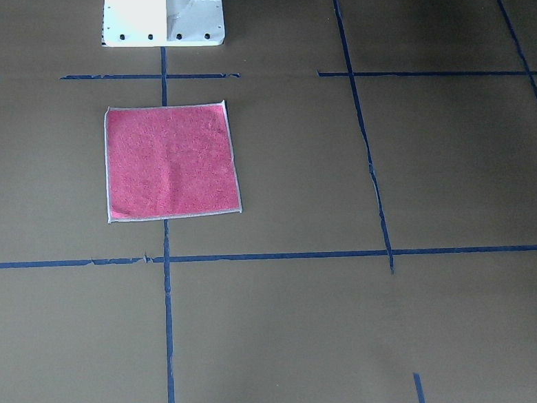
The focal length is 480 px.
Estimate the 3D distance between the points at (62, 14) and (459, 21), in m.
0.902
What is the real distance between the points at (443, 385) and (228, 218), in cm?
44.4
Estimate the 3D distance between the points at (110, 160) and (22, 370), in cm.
39.3
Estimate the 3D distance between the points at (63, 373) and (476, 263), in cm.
73.5
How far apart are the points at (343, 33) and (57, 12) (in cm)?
63.9
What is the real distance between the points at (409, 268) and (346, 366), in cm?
21.4
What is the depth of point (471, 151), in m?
0.955
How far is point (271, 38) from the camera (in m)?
1.057
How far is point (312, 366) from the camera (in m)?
0.773
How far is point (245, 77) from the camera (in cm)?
100.5
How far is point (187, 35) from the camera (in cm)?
102.5
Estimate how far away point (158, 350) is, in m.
0.771
